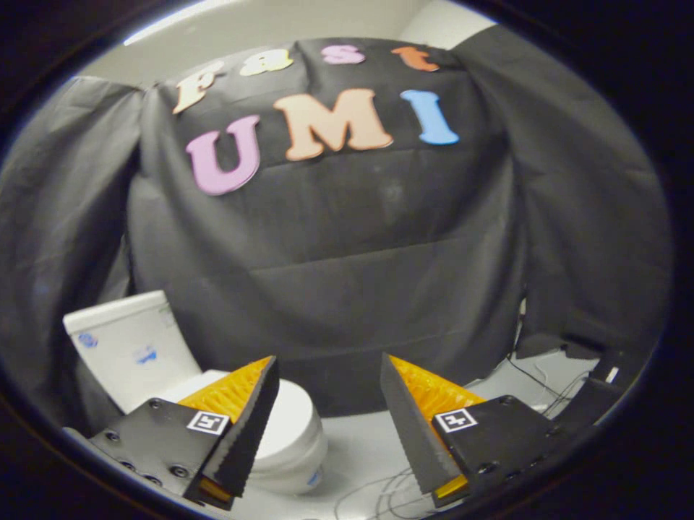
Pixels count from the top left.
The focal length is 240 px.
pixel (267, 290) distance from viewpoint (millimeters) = 750
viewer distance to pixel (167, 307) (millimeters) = 553
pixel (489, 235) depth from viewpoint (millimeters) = 754
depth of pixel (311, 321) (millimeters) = 759
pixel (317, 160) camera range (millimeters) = 693
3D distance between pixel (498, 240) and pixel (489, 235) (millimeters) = 44
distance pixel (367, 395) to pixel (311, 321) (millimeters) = 426
